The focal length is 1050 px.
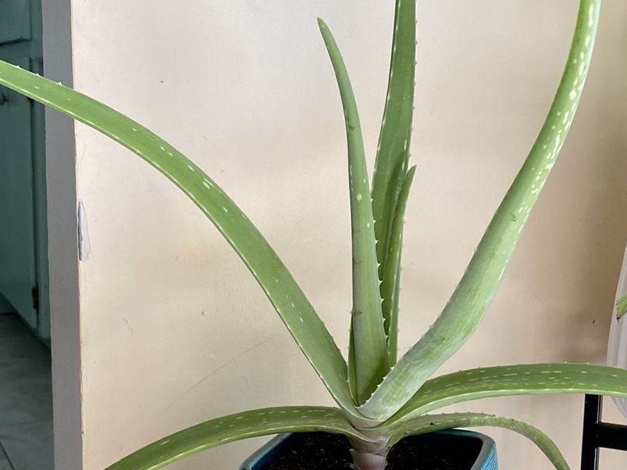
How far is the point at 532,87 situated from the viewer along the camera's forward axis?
41.9 inches

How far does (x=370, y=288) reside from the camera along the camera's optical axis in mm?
672

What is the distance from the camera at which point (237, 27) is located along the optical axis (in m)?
0.94

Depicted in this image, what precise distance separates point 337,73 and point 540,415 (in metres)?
0.53

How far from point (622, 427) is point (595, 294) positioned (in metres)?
0.18

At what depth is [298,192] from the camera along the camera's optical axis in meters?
0.97

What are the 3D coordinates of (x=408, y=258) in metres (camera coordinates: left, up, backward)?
(-0.09, -0.02, -1.02)

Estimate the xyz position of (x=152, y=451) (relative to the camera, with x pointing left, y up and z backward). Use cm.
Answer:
(10, -14, -65)

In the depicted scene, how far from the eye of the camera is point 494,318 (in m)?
1.07

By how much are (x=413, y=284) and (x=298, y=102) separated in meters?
0.21

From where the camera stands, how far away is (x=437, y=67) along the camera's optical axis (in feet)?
3.34

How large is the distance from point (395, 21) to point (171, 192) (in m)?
0.26

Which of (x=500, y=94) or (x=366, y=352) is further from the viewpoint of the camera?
(x=500, y=94)

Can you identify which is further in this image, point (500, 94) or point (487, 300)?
point (500, 94)

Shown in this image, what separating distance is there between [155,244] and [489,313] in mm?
355

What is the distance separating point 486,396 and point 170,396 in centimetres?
36

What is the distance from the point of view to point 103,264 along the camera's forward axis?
908 millimetres

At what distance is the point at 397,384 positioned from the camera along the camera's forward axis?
62cm

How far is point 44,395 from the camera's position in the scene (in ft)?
7.86

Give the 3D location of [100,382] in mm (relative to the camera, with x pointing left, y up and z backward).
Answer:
(186, -129, -917)

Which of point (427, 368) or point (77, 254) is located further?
point (77, 254)
